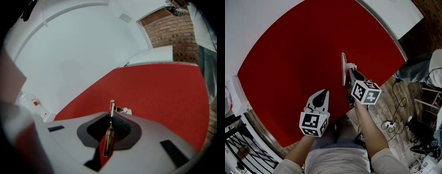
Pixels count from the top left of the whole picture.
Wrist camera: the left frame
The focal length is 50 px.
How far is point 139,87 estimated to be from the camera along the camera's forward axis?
0.675 feet

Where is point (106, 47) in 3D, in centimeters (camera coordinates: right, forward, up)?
(-4.7, 63.6, 56.1)

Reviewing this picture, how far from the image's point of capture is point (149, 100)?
0.137 meters

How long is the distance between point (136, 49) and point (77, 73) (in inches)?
45.77

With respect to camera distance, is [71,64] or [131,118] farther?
[71,64]

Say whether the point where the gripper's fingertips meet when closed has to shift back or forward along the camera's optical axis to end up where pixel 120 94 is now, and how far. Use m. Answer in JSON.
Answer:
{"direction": "forward", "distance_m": 0.131}

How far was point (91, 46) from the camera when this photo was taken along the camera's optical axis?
558 mm

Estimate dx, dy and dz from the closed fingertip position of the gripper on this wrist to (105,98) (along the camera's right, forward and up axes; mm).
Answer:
(-14, 164, -13)

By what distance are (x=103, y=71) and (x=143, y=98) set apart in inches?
24.87

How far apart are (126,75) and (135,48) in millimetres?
918

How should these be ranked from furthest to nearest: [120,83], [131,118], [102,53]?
[102,53]
[120,83]
[131,118]

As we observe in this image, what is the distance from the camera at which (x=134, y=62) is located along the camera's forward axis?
0.533 meters

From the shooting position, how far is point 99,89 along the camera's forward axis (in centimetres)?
41.9

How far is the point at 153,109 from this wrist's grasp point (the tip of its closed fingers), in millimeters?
130

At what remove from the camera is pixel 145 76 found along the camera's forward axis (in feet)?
0.783

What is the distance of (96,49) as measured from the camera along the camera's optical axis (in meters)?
0.596

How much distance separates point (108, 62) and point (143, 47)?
0.969m

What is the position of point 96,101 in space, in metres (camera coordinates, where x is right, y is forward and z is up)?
(-0.076, 0.295, -0.087)

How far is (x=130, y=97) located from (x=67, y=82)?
0.706 m

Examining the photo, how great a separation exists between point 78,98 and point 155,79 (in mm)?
692

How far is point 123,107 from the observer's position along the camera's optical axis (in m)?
0.175

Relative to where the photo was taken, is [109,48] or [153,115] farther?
[109,48]

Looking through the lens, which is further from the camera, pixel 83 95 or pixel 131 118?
pixel 83 95

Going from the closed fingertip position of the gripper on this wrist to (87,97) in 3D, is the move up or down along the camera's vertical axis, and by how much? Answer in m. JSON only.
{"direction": "down", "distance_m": 0.039}

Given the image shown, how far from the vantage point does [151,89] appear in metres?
0.164

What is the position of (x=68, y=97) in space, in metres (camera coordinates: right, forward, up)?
(-0.539, 0.574, -0.140)

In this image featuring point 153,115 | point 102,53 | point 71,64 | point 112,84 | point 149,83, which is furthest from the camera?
point 102,53
